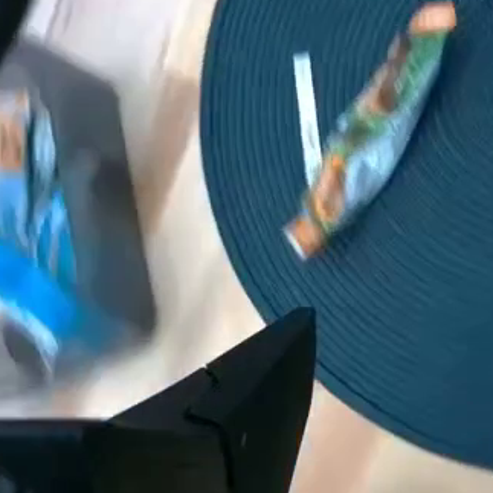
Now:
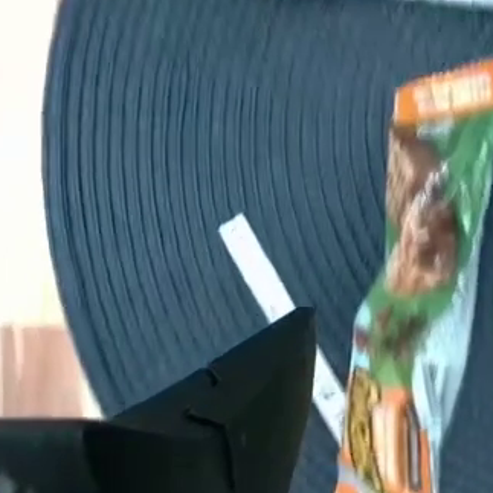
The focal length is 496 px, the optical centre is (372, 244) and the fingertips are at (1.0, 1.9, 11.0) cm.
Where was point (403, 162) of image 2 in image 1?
[395, 50]
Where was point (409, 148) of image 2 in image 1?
[401, 43]
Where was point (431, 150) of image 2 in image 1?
[407, 45]
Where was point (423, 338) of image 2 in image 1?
[362, 138]
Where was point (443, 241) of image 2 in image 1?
[392, 95]
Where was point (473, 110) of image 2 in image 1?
[441, 32]
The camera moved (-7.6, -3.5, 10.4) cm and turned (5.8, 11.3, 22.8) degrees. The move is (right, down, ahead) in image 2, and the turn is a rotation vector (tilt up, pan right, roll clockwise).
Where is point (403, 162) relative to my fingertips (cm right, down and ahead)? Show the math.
Same point in image 1: (395, 50)
Lens distortion: small
Corrected for the turn = (395, 50) rotated by (-5.8, -11.3, -22.8) degrees = (233, 126)
Shift in x = 233 - 403 = -170 px
Pixels from centre = 233 - 372 = -139 px
Depth = (focal length * move right - pixels from centre * move ahead) / shift = (496 * (-7.6) - (-139) * 10.4) / (-170) = (-3769.6 - (-1445.6)) / (-170) = -2324 / (-170) = 13.7 cm
Right of the camera = (x - centre x) * depth / focal length = (403 - 372) * 13.7 / 496 = 0.9 cm
Down from the camera = (y - centre y) * depth / focal length = (162 - 244) * 13.7 / 496 = -2.3 cm
Offset = (right, down, depth) - fingertips = (0.9, -2.3, 13.7) - (1.0, 1.9, 11.0) = (-0.1, -4.2, 2.7) cm
Between the fingers? no
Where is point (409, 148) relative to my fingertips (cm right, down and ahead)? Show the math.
Same point in image 1: (401, 43)
Lens distortion: small
Corrected for the turn = (401, 43) rotated by (-5.8, -11.3, -22.8) degrees = (236, 118)
Shift in x = 236 - 409 = -173 px
Pixels from centre = 236 - 372 = -136 px
Depth = (focal length * move right - pixels from centre * move ahead) / shift = (496 * (-7.6) - (-136) * 10.4) / (-173) = (-3769.6 - (-1414.4)) / (-173) = -2355.2 / (-173) = 13.6 cm
Right of the camera = (x - centre x) * depth / focal length = (409 - 372) * 13.6 / 496 = 1.0 cm
Down from the camera = (y - centre y) * depth / focal length = (148 - 244) * 13.6 / 496 = -2.6 cm
Offset = (right, down, depth) - fingertips = (1.0, -2.6, 13.6) - (1.0, 1.9, 11.0) = (0.0, -4.5, 2.6) cm
Between the fingers? no
